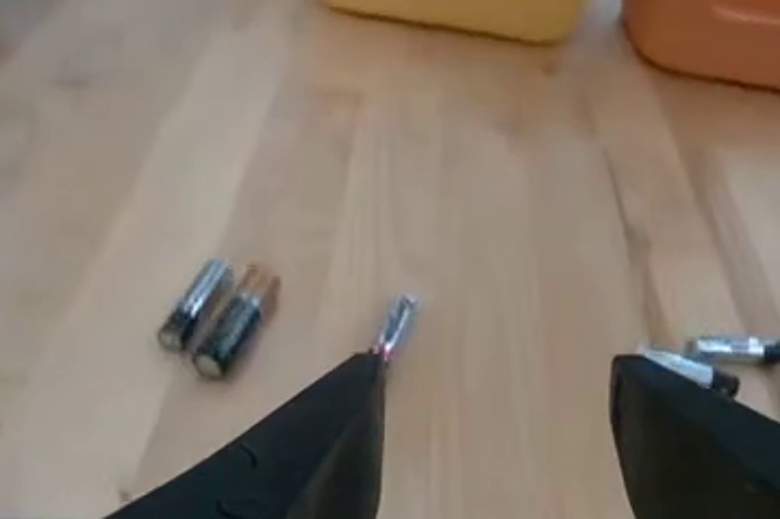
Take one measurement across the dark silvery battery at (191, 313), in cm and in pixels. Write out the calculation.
Actual span ≈ 4.1 cm
Opposite edges: (166, 349), (227, 263)
Span in the image = √((227 - 166)² + (349 - 263)²) = 105 px
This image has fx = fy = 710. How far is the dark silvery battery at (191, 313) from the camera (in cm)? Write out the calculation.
Distance from the camera = focal length × actual span / span in the image = 710 × 4.1 / 105 = 27.7 cm
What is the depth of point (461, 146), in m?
0.386
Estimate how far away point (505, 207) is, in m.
0.355
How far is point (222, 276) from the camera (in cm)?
28.4
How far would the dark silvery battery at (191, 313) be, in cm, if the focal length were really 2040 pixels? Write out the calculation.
Distance from the camera = focal length × actual span / span in the image = 2040 × 4.1 / 105 = 79.7 cm
